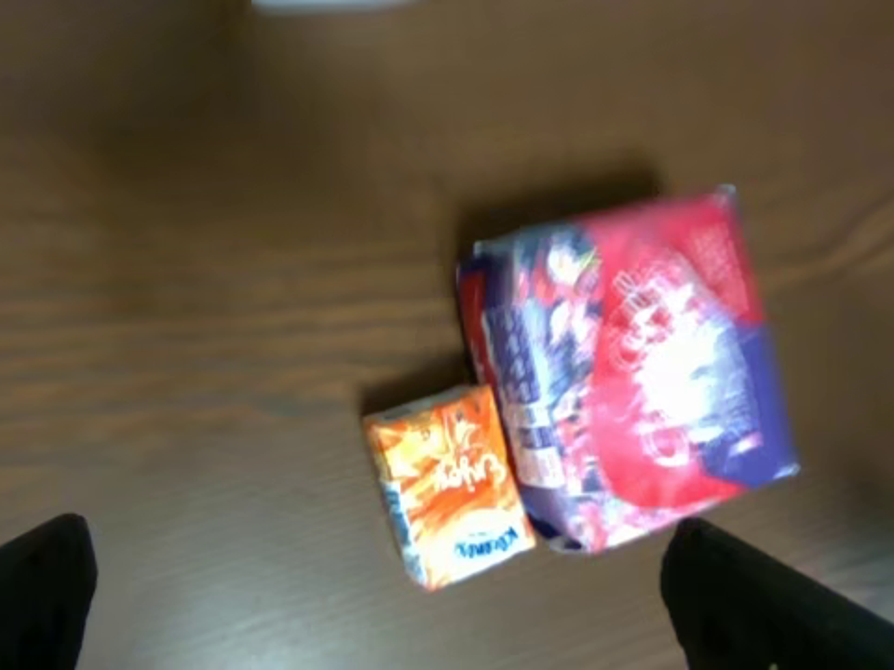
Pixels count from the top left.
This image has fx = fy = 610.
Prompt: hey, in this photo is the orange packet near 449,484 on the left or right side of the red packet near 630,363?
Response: left

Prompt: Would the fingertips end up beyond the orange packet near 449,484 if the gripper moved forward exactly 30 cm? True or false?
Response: true

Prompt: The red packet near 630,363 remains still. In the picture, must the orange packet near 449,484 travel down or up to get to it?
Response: up

